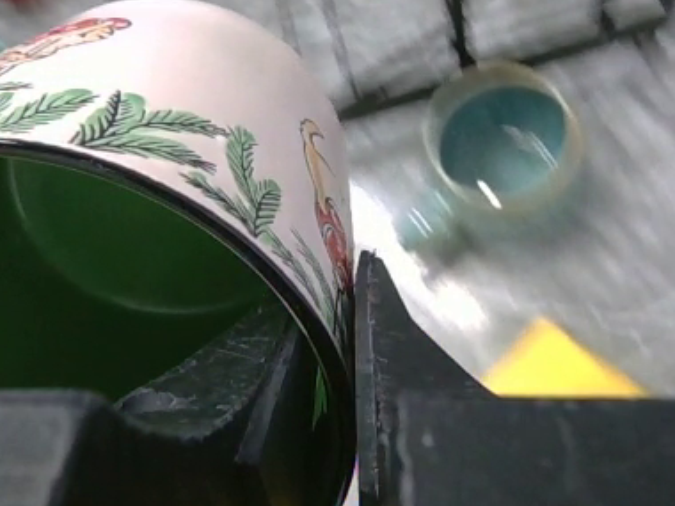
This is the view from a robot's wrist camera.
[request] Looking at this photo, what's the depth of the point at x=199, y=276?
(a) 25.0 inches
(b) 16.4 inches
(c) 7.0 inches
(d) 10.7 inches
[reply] c
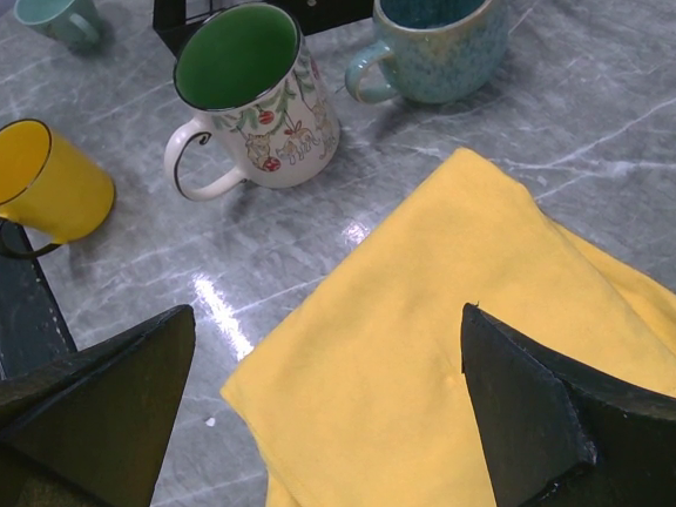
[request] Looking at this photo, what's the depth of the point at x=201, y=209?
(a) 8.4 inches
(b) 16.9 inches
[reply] b
